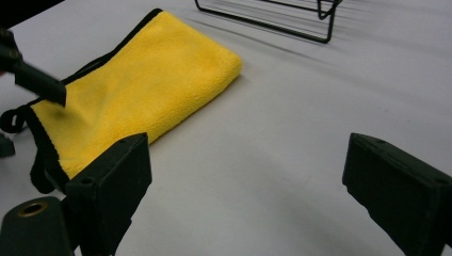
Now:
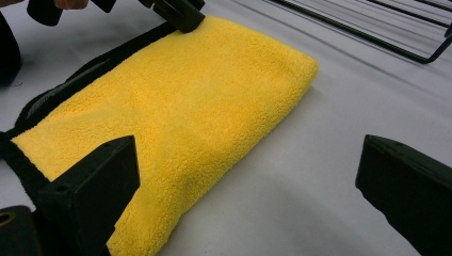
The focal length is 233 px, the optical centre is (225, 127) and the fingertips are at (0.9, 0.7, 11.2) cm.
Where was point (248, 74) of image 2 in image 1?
[188, 67]
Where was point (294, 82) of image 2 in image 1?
[218, 72]
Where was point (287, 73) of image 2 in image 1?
[214, 65]
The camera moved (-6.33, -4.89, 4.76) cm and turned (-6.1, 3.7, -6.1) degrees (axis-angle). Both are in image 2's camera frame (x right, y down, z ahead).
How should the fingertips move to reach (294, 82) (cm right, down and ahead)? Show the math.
In image 1: (218, 72)
Lens distortion: small
Without the rotation = (218, 72) rotated by (6.1, -3.7, 6.1) degrees = (210, 44)
Disparity in x = 210 - 294 = -84 px
Pixels from centre = 210 - 225 = -15 px
Depth = (focal length × move right - pixels from centre × move ahead) / disparity = (233 × (-6.33) - (-15) × 4.76) / (-84) = (-1474.89 - (-71.4)) / (-84) = -1403.49 / (-84) = 16.7 cm
Right of the camera = (x - centre x) × depth / focal length = (294 - 225) × 16.7 / 233 = 4.9 cm
Down from the camera = (y - centre y) × depth / focal length = (82 - 127) × 16.7 / 233 = -3.2 cm
From the fingertips = (right, down, depth) - fingertips = (4.9, -3.2, 16.7) - (0.9, 0.7, 11.2) = (4.0, -3.9, 5.5) cm
Between the fingers? no
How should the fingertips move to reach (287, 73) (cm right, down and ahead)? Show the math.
In image 1: (214, 65)
Lens distortion: small
Without the rotation = (214, 65) rotated by (6.1, -3.7, 6.1) degrees = (206, 36)
Disparity in x = 206 - 287 = -81 px
Pixels from centre = 206 - 225 = -19 px
Depth = (focal length × move right - pixels from centre × move ahead) / disparity = (233 × (-6.33) - (-19) × 4.76) / (-81) = (-1474.89 - (-90.44)) / (-81) = -1384.45 / (-81) = 17.1 cm
Right of the camera = (x - centre x) × depth / focal length = (287 - 225) × 17.1 / 233 = 4.6 cm
Down from the camera = (y - centre y) × depth / focal length = (73 - 127) × 17.1 / 233 = -4.0 cm
From the fingertips = (right, down, depth) - fingertips = (4.6, -4.0, 17.1) - (0.9, 0.7, 11.2) = (3.7, -4.7, 5.9) cm
Between the fingers? no
